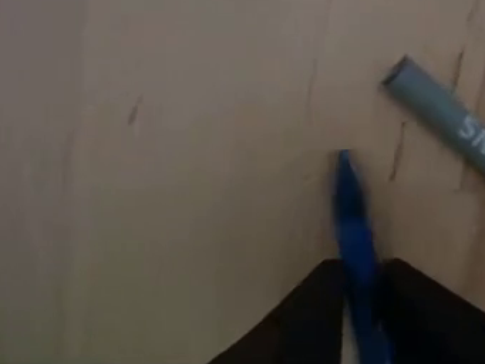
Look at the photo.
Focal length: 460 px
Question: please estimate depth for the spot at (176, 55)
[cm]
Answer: 9.5 cm

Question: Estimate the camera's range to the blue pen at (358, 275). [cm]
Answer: 9.3 cm

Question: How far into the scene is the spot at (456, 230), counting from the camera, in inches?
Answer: 3.6 in

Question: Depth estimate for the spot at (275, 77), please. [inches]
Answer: 3.7 in

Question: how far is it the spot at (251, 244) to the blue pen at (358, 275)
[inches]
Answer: 0.9 in

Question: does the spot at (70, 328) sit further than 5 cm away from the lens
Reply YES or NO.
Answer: YES

